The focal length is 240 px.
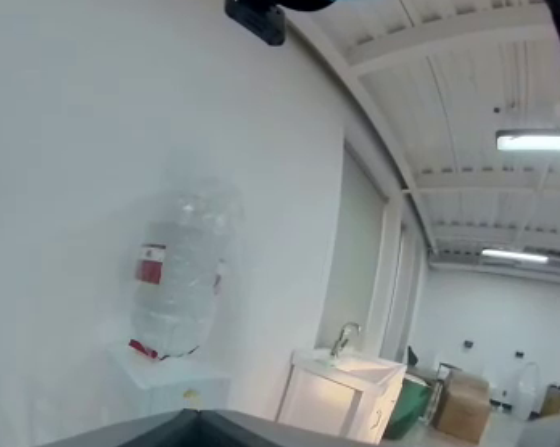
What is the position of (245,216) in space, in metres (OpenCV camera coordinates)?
(-0.146, -0.034, 1.069)

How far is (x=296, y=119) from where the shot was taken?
1.49 meters

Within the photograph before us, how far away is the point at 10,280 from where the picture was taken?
1.212 feet

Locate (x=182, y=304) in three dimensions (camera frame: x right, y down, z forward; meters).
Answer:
(-0.230, 0.193, 0.532)

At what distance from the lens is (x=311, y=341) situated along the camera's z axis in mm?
1470

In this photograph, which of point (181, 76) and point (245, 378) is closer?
point (181, 76)

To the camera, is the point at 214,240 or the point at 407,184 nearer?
the point at 214,240

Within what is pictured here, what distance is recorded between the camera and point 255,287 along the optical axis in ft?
3.53

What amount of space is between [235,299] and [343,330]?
105.3 centimetres

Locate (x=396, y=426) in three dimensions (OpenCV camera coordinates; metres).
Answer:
(1.208, 1.685, 1.744)

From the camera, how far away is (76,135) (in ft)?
1.88

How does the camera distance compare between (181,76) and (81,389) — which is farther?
(181,76)

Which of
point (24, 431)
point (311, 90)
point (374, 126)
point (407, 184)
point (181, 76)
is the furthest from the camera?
point (407, 184)

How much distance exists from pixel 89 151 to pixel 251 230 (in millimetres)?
707

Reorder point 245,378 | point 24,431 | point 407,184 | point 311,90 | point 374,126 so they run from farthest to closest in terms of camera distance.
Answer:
point 407,184 > point 374,126 > point 311,90 > point 245,378 > point 24,431

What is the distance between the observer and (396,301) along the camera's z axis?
3573 mm

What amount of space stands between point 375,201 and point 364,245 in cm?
67.1

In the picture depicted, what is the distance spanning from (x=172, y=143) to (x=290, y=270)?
0.83 m

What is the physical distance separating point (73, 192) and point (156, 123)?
386 mm

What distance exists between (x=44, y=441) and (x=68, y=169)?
892 mm

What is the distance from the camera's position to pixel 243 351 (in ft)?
3.27

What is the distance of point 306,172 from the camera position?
1.50 meters

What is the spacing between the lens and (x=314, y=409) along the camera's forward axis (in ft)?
3.64
